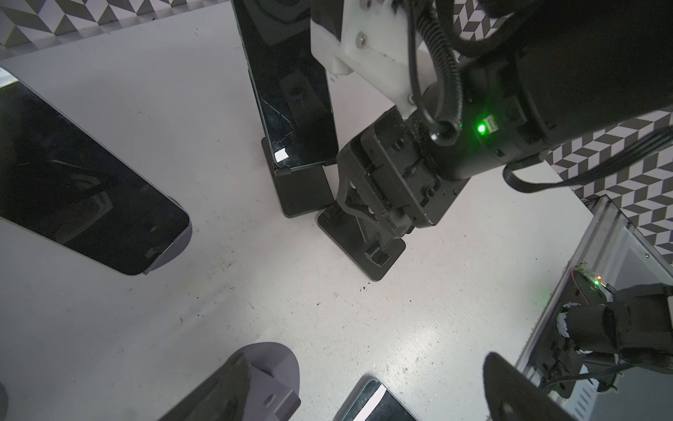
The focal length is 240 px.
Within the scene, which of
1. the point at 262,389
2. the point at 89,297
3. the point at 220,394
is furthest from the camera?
the point at 89,297

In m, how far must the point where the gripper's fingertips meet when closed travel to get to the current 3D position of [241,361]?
0.04

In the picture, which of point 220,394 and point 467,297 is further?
point 467,297

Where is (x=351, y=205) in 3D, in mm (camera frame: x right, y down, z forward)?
(-5, -16, 212)

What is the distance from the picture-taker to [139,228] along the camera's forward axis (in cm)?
21.2

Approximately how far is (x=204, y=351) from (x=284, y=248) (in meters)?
0.13

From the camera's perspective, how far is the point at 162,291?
0.838 ft

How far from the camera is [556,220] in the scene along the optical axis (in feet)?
1.48

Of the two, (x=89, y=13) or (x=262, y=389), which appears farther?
(x=89, y=13)

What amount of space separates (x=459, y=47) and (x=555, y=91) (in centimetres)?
4.4

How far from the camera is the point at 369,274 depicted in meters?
0.32

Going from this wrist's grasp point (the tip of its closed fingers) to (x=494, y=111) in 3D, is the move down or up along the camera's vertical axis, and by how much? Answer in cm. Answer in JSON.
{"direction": "up", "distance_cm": 9.6}

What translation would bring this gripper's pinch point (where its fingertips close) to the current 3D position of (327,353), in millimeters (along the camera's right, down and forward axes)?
(-36, 92, 184)

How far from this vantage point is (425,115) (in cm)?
11.5

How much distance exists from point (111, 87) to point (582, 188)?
0.83 metres

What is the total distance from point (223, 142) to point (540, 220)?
54.3 cm

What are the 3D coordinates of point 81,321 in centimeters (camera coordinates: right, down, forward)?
(-27.2, 8.8, 23.1)

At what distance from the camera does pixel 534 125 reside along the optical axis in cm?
9.3

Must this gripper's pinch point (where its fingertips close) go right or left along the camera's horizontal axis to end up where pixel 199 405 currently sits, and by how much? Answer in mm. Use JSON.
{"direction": "left", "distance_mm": 45}

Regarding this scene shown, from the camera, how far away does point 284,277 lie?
11.49 inches

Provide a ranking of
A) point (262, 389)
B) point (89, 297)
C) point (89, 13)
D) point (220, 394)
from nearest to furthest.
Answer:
point (220, 394) → point (262, 389) → point (89, 297) → point (89, 13)

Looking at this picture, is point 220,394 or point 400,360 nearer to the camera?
point 220,394

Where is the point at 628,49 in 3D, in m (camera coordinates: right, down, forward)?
(0.076, -0.047, 0.066)

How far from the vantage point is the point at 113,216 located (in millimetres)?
196

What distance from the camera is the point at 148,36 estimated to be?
1.113 ft

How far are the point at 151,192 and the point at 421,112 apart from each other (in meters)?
0.24

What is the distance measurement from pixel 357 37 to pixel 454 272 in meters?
0.32
